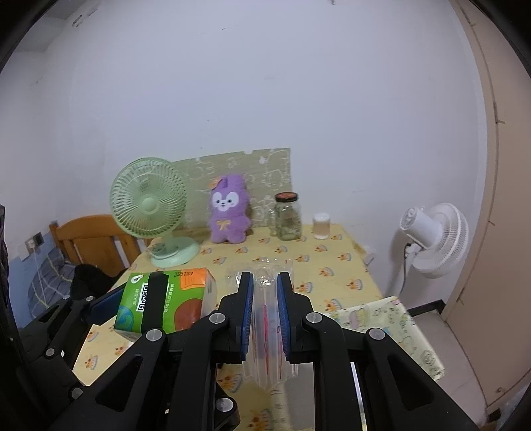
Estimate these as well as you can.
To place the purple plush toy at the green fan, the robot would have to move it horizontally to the left in the image.
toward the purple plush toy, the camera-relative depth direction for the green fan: farther
